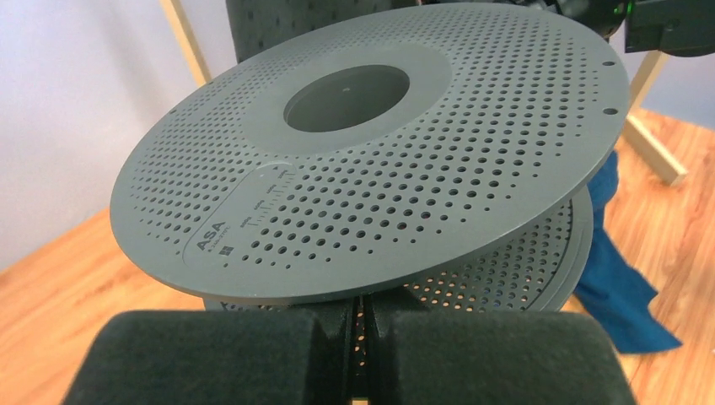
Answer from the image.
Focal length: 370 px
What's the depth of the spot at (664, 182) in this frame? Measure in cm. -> Looking through the camera, the spot at (664, 182) is about 48.2 cm away.
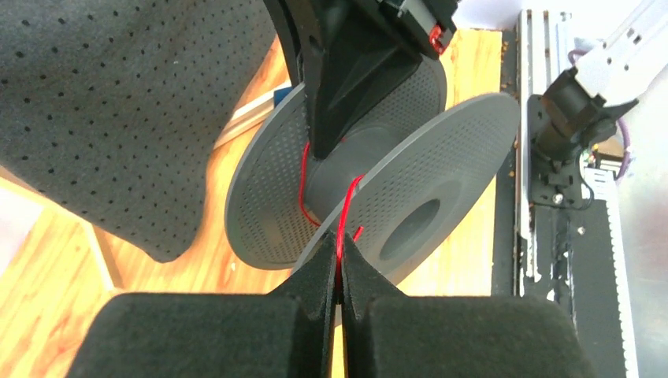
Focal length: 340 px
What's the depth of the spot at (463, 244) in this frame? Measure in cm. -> Looking through the camera, the spot at (463, 244) is about 47.4 cm away.
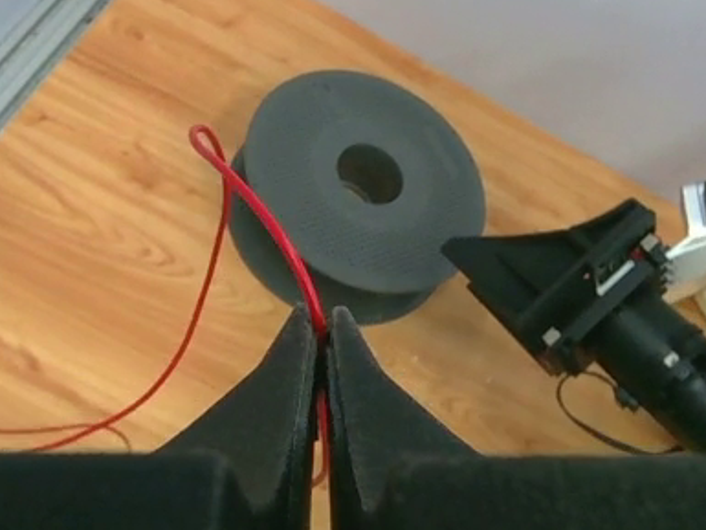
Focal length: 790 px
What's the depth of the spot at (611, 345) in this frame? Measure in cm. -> Looking through the camera, the spot at (611, 345) is about 46.7 cm away.
